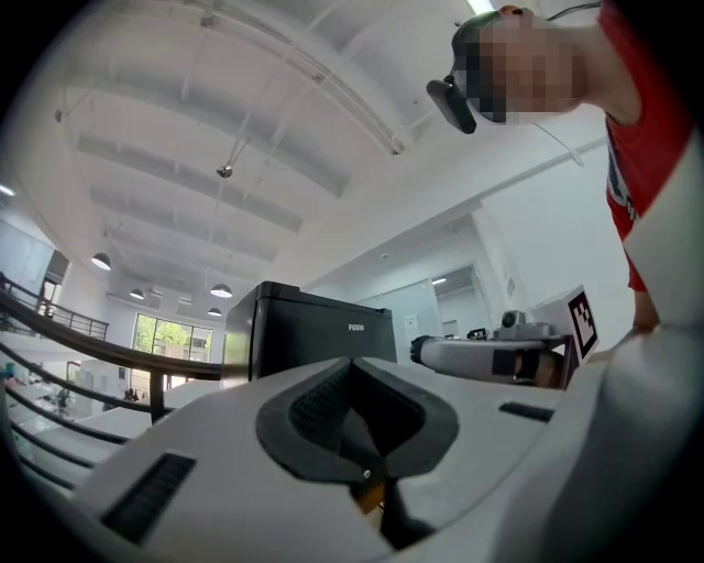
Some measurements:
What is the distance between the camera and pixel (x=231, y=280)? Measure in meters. Estimated at 5.01 meters.
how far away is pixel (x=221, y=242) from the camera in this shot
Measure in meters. It's roughly 3.60 meters from the lens.
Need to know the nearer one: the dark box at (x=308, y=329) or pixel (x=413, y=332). That would be the dark box at (x=308, y=329).
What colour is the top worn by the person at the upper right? Mostly red
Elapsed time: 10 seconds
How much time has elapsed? The elapsed time is 10 seconds.
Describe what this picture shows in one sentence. A fisheye view from a gripper with black jaws shows a dark box, a railing and a person wearing a headset in a bright indoor space with a high white ceiling.
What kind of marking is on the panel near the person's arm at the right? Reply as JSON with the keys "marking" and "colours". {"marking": "blocky square marker pattern", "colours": ["black", "white"]}
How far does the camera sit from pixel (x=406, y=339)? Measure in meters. The depth is 3.40 meters.
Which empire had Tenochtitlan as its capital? The Aztec Empire
